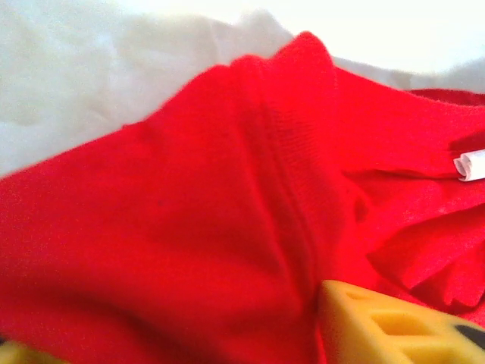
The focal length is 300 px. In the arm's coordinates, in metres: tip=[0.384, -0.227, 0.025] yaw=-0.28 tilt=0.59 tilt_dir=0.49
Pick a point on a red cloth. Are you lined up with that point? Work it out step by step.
Red cloth: pixel (179, 239)
Going straight down, the gripper lands at: (240, 293)
Error right in the image ≈ -0.019 m
Error up in the image ≈ 0.019 m
Image right, in the arm's axes = (cos(yaw), sin(yaw)) = (cos(-0.28), sin(-0.28)) = (0.961, -0.276)
Image up, in the arm's axes = (-sin(yaw), cos(yaw)) = (0.276, 0.961)
Move = error right × image right + error up × image up = -0.019 × (0.961, -0.276) + 0.019 × (0.276, 0.961) = (-0.013, 0.024) m
Goal = tip + move = (0.384, -0.227) + (-0.013, 0.024) = (0.371, -0.203) m
Distance to move = √((-0.013)² + 0.024²) = 0.027 m
Lined up (within 0.02 m)? 0.027 ≥ 0.02, so no
